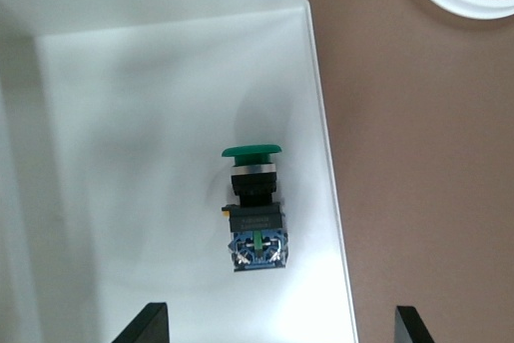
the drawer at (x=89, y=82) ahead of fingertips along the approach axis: 12.3 centimetres
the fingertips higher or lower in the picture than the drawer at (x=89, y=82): lower
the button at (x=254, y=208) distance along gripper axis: 8.5 centimetres
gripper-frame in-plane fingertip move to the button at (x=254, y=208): left 2.4 centimetres, then up 2.9 centimetres
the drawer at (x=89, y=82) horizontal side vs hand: left
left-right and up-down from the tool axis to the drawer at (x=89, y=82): left 14.5 centimetres, then up 11.2 centimetres
